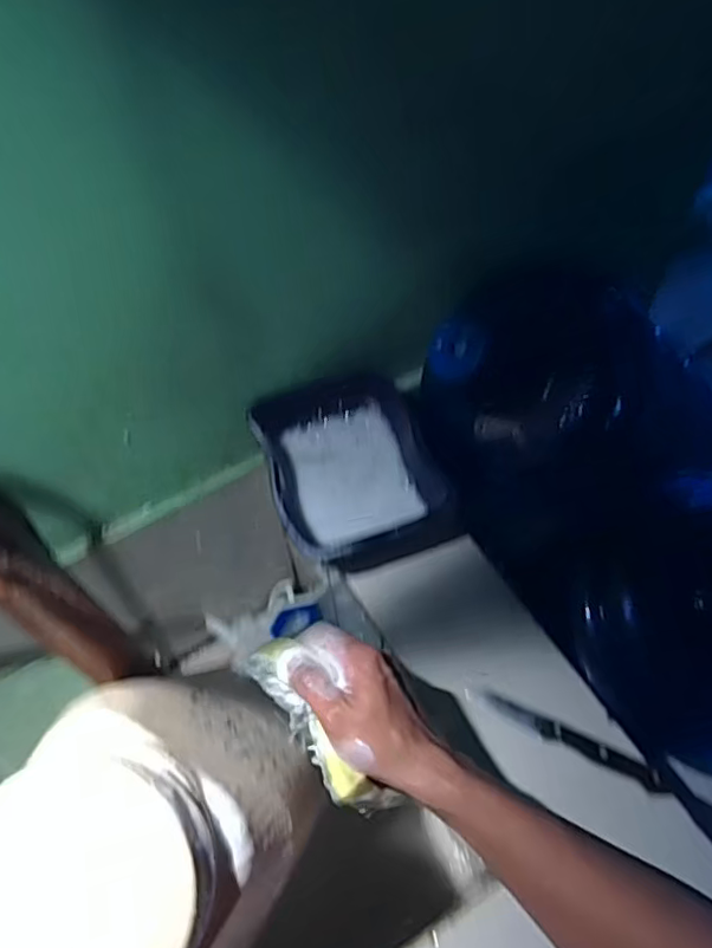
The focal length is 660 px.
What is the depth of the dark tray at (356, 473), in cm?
68.8
